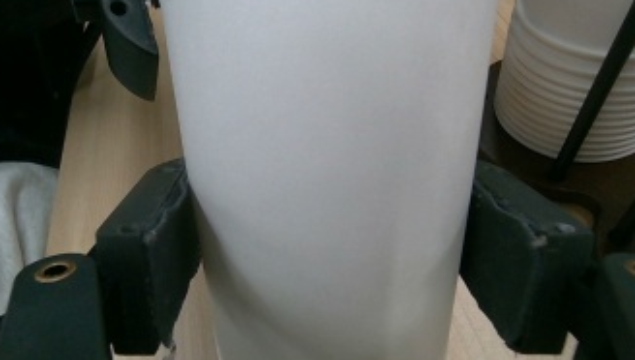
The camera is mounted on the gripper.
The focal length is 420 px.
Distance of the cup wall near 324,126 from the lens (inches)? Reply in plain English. The depth is 2.4 in.
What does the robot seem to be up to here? It seems to be gripping a white cup between its two dark fingers.
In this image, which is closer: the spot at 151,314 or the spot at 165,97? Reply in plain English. The spot at 151,314 is in front.
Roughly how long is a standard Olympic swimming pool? An Olympic swimming pool is 50 metres long.
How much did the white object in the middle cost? I can't tell its price from a photo.
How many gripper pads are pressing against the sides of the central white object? There are two, one on each side.
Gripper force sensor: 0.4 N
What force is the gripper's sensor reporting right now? The gripper's force sensor reads 0.4 N.
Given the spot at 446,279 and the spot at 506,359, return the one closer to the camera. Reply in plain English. Going with the spot at 446,279.
